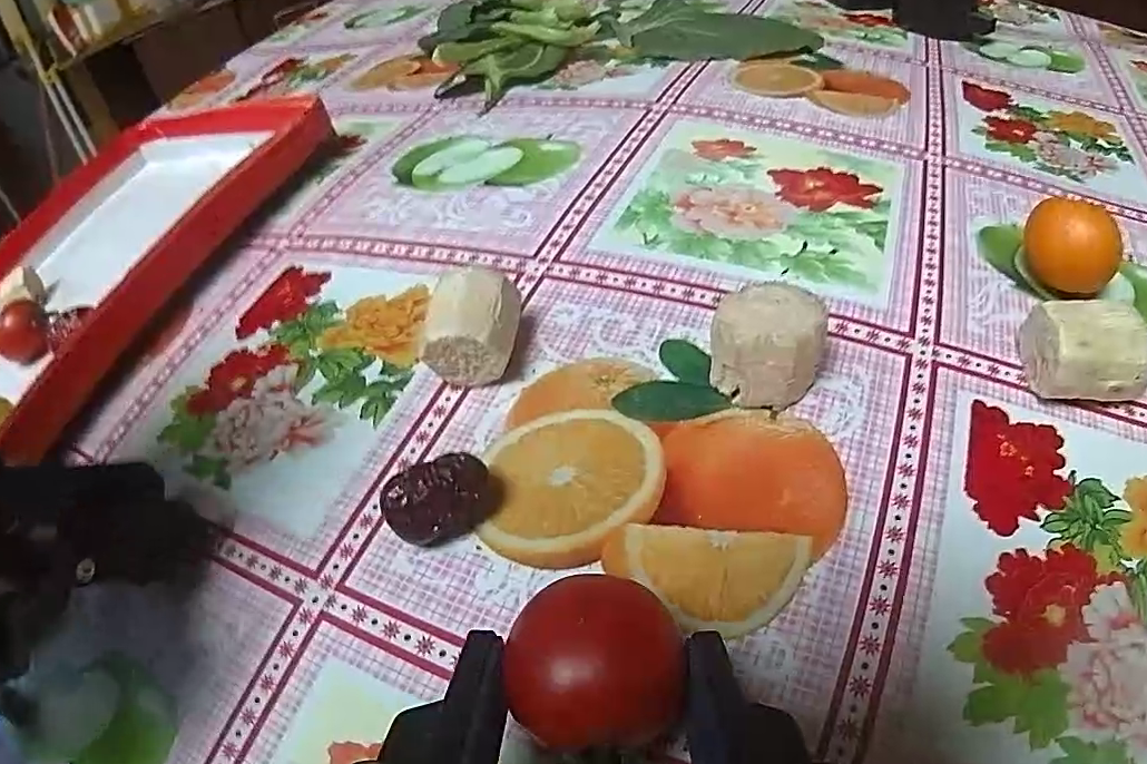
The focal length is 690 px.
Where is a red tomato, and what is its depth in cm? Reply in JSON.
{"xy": [594, 672], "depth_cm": 10.6}
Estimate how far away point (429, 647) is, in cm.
14.5
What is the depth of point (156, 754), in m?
0.13
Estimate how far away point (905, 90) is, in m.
0.27
